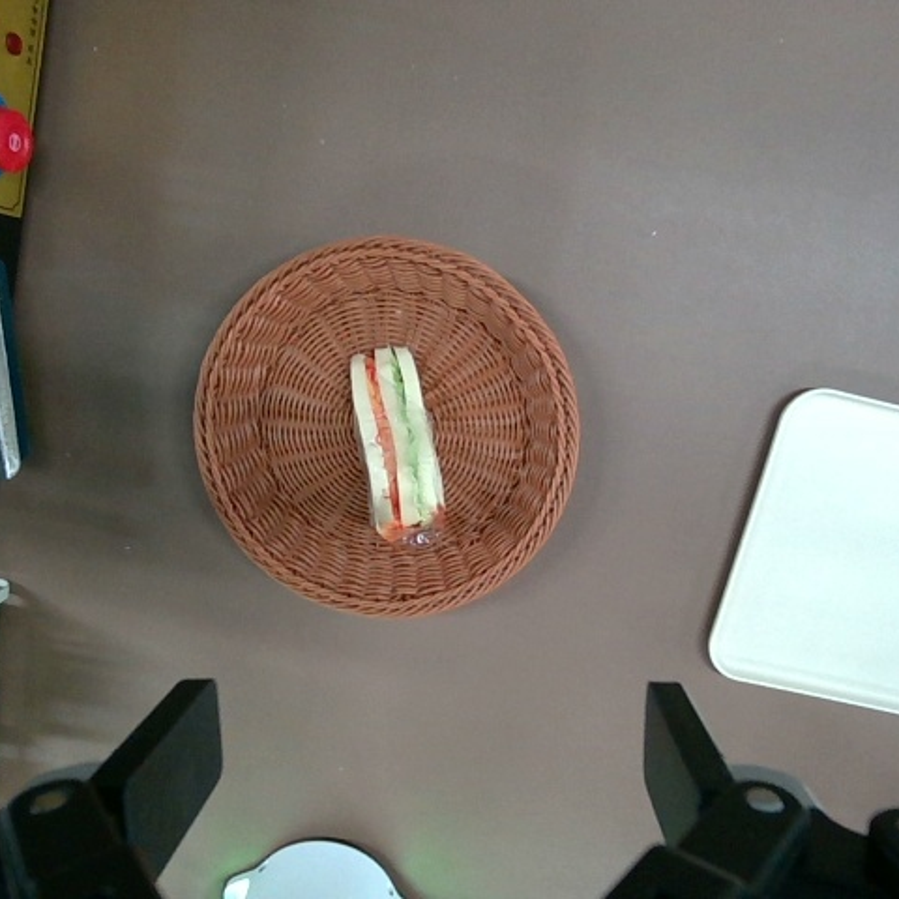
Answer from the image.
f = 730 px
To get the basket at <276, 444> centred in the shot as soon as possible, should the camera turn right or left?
Left.

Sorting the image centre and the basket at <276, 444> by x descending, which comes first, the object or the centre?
The centre.

